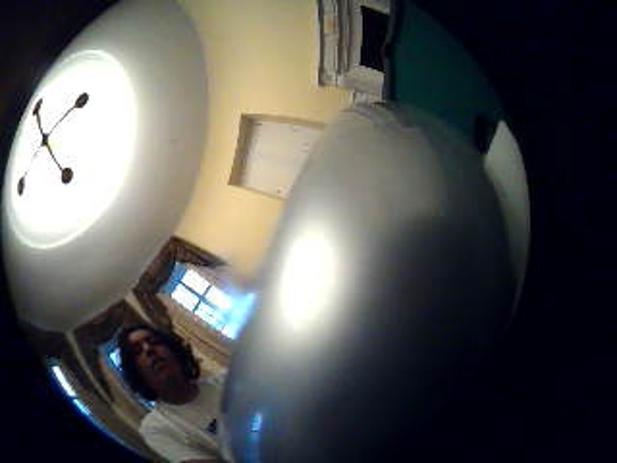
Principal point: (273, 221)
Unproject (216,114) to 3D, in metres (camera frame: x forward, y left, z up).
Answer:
(2.558, 1.172, 2.219)

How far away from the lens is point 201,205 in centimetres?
305.9

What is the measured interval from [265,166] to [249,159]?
15.42 inches

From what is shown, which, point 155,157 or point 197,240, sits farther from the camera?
point 197,240

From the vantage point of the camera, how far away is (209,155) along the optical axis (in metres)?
2.949

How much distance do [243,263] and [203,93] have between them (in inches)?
140.56

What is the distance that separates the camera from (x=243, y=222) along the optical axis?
2.792 metres

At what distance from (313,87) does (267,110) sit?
89.4 cm

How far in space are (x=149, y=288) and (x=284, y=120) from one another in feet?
13.146

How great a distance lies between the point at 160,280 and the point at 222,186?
2210 millimetres

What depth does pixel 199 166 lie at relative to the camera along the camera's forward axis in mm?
3047

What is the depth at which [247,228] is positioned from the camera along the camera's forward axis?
2.761m

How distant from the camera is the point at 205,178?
10.034 feet

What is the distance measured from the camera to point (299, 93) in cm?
194.9

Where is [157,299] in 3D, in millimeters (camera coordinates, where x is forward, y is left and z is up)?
(1963, 2023, -1376)

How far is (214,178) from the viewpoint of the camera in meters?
2.988

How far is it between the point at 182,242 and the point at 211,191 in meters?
1.210

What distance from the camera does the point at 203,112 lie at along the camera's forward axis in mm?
2509

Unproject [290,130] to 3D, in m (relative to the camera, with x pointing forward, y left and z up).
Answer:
(2.621, -0.327, 1.781)
